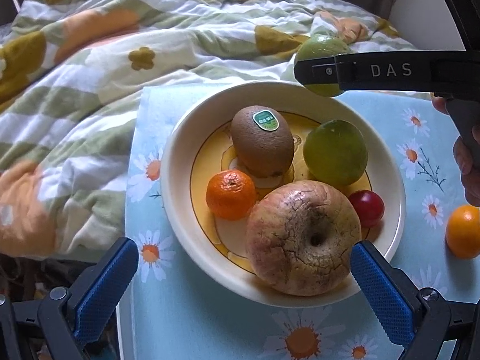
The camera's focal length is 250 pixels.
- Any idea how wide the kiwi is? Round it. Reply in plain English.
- Edge to edge, the kiwi spans 5 centimetres.
